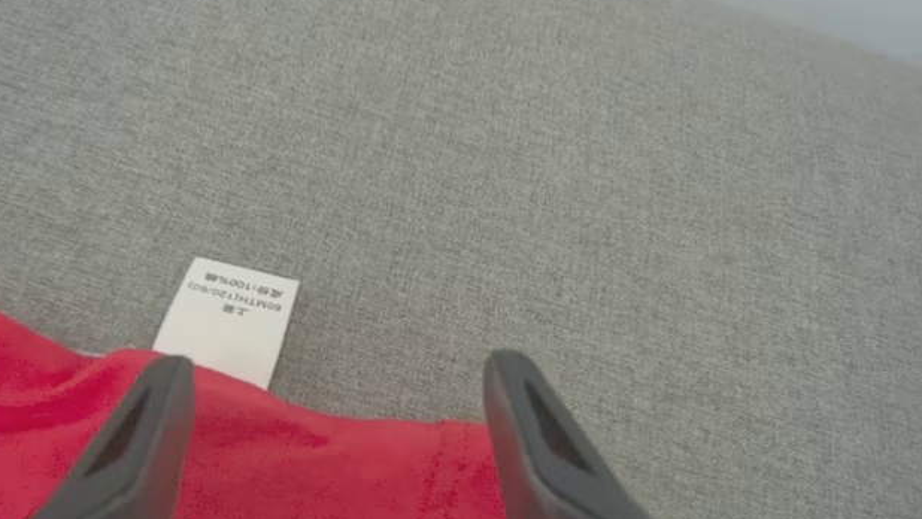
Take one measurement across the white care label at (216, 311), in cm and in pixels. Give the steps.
True span ≈ 2.6 cm
Opposite edges: (175, 297), (282, 335)
Span in pixels = sqrt((282 - 175)^2 + (335 - 297)^2) = 114 px
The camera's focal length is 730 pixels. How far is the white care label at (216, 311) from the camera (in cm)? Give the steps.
Depth = focal length * true span / span in pixels = 730 * 2.6 / 114 = 16.6 cm
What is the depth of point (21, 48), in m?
0.192
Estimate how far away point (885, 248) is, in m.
0.216
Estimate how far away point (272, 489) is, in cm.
14.8
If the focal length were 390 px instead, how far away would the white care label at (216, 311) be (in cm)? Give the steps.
Depth = focal length * true span / span in pixels = 390 * 2.6 / 114 = 8.9 cm
